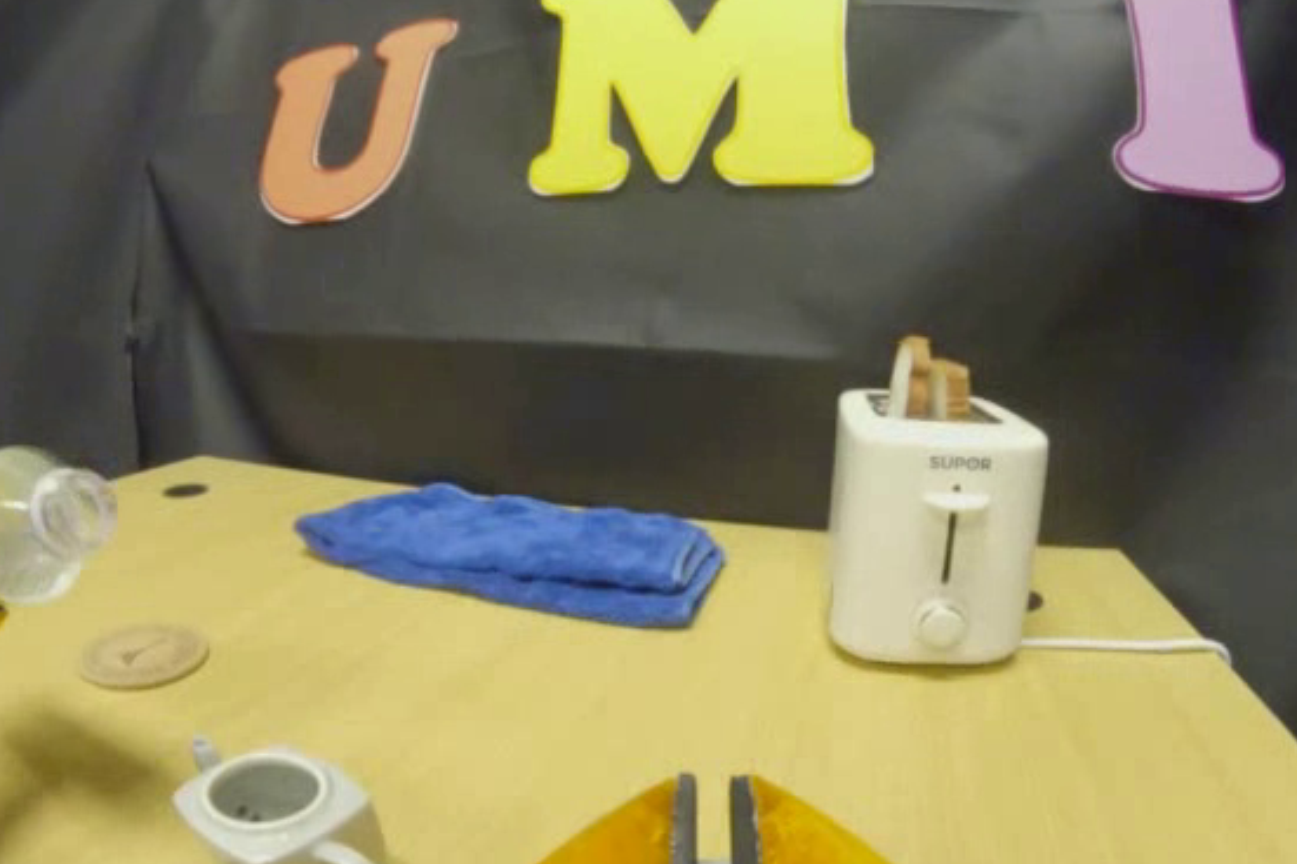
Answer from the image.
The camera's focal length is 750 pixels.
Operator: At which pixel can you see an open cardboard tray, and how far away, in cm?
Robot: Not in frame
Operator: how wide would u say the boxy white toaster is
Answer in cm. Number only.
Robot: 12.3
